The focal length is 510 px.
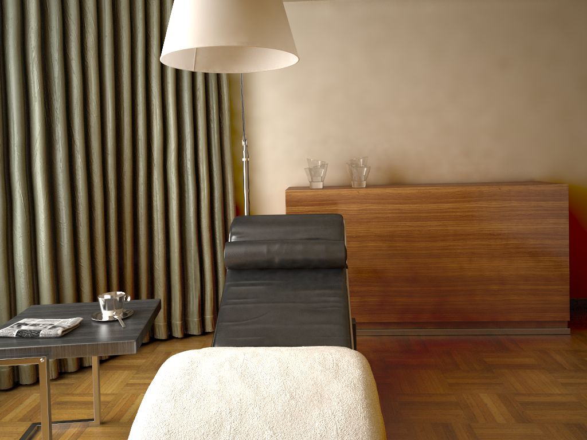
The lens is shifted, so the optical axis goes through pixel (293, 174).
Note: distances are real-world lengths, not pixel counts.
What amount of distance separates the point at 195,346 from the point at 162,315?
27 centimetres

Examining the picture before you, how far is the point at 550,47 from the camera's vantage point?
133 inches

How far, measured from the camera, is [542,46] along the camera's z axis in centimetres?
339

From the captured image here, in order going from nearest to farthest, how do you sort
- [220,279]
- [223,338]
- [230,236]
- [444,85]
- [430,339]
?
1. [223,338]
2. [230,236]
3. [430,339]
4. [220,279]
5. [444,85]

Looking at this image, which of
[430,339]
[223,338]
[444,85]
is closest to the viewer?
[223,338]

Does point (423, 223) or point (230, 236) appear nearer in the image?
point (230, 236)

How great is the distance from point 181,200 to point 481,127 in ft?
6.72

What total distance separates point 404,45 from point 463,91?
19.9 inches

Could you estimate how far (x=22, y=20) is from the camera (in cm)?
254

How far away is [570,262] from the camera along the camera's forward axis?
342 cm

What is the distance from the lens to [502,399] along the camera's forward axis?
2234mm

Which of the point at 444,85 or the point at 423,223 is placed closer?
the point at 423,223

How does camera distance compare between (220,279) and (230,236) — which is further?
(220,279)

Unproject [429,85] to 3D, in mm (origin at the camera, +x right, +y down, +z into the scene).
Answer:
(921, -604, 3439)

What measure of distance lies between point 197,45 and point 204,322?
2166 millimetres

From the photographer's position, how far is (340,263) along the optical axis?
90.9 inches

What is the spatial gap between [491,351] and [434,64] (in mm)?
1843

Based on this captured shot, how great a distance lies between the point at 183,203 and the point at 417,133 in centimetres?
163

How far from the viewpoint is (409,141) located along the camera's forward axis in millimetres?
3458

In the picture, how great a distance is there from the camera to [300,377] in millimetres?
1351

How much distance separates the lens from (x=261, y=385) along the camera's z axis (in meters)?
1.33

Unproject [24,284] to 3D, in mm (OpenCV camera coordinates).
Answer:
(-1309, 536, 2467)

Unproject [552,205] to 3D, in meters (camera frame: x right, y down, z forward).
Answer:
(1.53, 0.19, 2.99)
